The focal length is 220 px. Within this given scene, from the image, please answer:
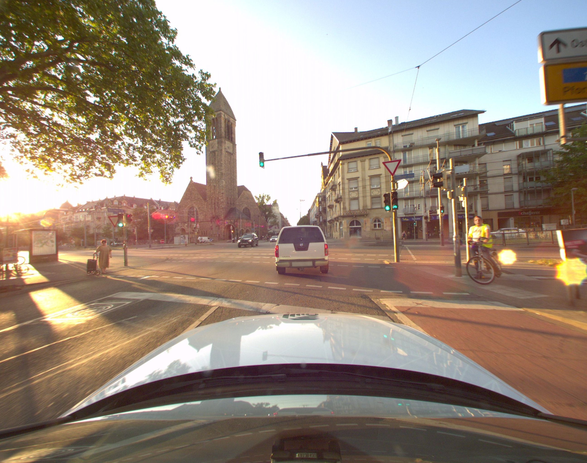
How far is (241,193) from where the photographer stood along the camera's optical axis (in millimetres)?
79123

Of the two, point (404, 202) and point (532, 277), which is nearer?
point (532, 277)

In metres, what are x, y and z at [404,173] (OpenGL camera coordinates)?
(4.78, 2.52, -9.85)

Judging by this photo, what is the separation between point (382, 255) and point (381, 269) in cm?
497

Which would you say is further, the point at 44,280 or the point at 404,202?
the point at 404,202

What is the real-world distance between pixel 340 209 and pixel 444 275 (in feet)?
129

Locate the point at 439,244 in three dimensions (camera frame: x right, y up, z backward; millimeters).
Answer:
(12313, -1181, -19023)

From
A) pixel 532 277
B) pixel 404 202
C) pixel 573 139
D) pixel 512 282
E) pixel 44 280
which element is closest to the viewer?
pixel 573 139

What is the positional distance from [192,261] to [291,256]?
946 cm

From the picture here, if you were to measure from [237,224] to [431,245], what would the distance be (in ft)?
184

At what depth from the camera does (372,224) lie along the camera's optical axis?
3950cm

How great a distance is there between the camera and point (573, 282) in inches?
160

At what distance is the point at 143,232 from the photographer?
241ft

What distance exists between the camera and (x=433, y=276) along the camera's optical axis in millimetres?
6527

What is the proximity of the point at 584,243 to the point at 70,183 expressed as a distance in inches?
1119

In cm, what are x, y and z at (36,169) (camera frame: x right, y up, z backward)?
(-1811, 418, -1525)

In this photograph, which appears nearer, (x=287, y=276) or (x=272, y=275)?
(x=287, y=276)

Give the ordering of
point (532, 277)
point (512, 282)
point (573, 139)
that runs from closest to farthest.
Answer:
point (573, 139)
point (512, 282)
point (532, 277)

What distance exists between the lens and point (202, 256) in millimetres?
17464

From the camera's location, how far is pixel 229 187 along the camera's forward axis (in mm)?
71390

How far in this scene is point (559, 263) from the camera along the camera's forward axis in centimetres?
379

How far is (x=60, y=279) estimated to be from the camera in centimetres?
906

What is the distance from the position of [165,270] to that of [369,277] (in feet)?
29.4
